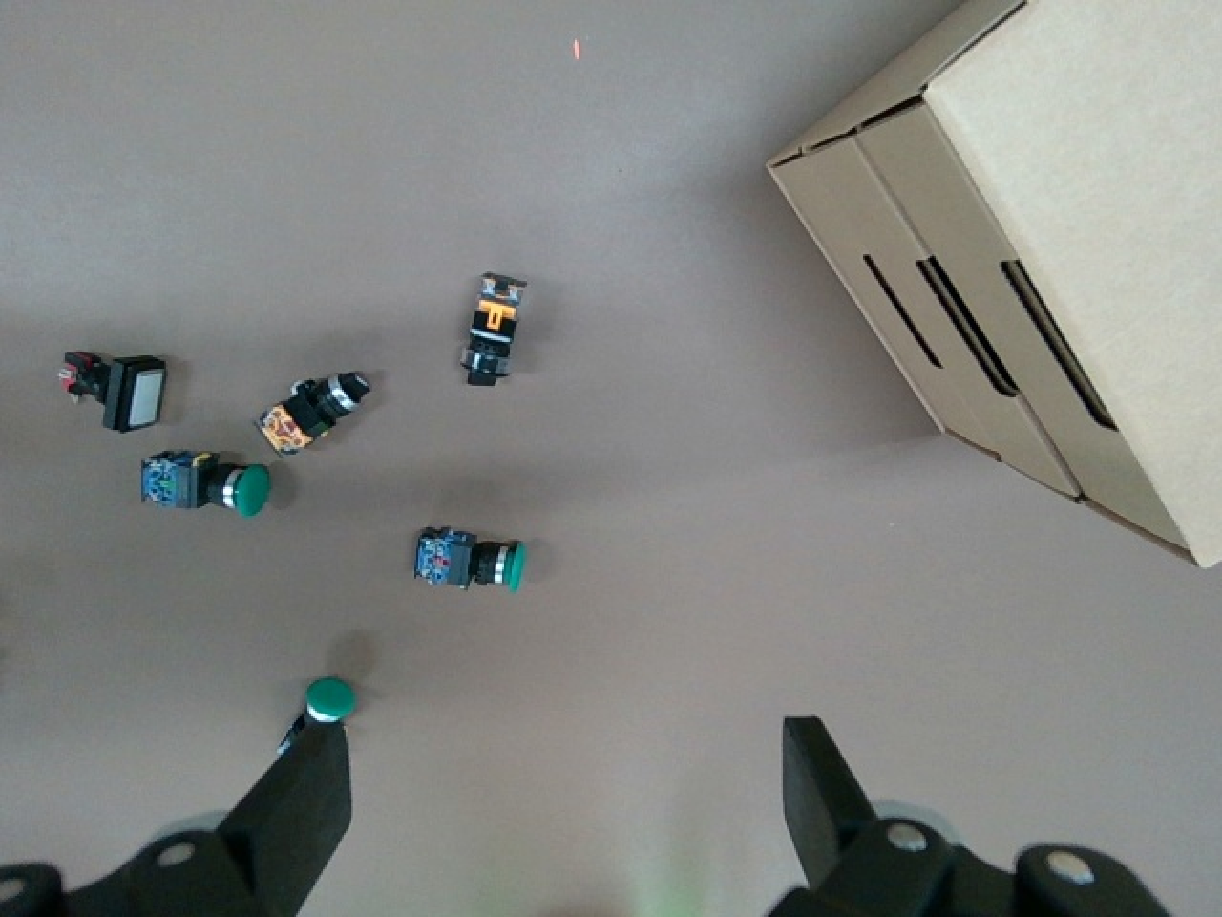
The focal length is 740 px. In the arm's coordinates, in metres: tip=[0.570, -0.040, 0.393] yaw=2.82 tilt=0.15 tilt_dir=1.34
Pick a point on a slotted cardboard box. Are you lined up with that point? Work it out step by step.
Slotted cardboard box: pixel (1012, 195)
Going straight down, the gripper lands at: (586, 400)
Gap right in the image ≈ 0.166 m
Gap up in the image ≈ 0.123 m
Image right, in the arm's axes = (cos(yaw), sin(yaw)) = (cos(2.82), sin(2.82)) = (-0.949, 0.316)
Image up, in the arm's axes = (-sin(yaw), cos(yaw)) = (-0.316, -0.949)
Move = gap right · image right + gap up · image up = 0.166 · (-0.949, 0.316) + 0.123 · (-0.316, -0.949) = (-0.196, -0.064) m
Goal = tip + move = (0.570, -0.040) + (-0.196, -0.064) = (0.374, -0.104) m
Length of the move = √((-0.196)² + (-0.064)²) = 0.206 m
Lined up (within 0.02 m)? 0.206 ≥ 0.02, so no
